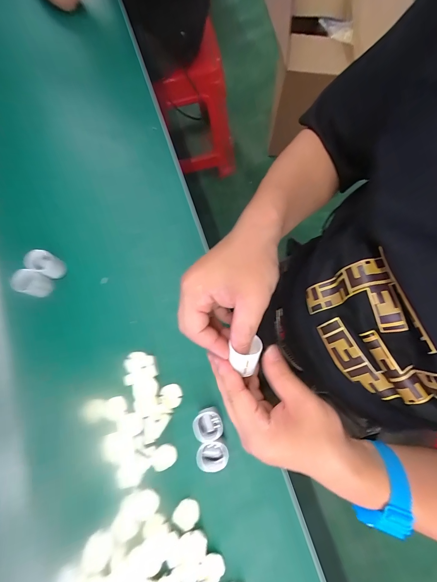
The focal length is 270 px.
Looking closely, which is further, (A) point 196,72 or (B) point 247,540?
(A) point 196,72

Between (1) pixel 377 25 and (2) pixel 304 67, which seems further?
(1) pixel 377 25

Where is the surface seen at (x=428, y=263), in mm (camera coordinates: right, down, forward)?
(170, -22, 215)

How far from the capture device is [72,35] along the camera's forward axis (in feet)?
1.584

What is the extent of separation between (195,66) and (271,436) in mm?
1005

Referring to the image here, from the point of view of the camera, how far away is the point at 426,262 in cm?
21.6

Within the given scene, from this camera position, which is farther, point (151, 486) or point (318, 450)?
point (151, 486)

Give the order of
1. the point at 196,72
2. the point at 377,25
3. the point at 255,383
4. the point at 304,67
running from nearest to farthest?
the point at 255,383, the point at 196,72, the point at 304,67, the point at 377,25

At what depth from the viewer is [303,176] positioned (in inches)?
12.31

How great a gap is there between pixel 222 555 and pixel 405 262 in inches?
14.24

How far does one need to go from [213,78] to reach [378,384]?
1.007 metres

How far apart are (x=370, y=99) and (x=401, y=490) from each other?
1.277 ft

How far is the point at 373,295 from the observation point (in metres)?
0.263

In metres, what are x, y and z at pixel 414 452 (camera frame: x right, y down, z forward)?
(0.205, 0.169, 0.277)

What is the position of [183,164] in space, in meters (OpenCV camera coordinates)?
(-0.145, -0.531, 1.111)

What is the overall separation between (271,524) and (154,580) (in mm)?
137

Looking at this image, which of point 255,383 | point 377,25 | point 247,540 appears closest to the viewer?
point 255,383

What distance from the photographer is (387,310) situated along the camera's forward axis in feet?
0.843

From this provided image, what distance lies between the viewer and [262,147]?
1381 millimetres

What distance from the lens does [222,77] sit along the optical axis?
35.16 inches

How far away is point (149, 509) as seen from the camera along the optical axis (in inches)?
12.04

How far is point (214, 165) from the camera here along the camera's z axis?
119.5 centimetres

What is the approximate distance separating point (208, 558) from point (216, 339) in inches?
10.06
